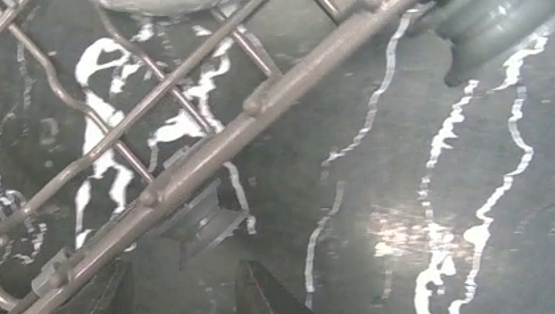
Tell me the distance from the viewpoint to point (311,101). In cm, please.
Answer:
Somewhere near 21 centimeters.
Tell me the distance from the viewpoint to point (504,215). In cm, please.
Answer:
Somewhere near 21 centimeters.
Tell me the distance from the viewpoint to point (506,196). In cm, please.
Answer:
Somewhere near 21 centimeters.
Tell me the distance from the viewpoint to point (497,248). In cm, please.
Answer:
Somewhere near 22 centimeters.
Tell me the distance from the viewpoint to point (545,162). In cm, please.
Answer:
Somewhere near 21 centimeters.
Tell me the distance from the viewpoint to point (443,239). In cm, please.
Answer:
Somewhere near 22 centimeters.
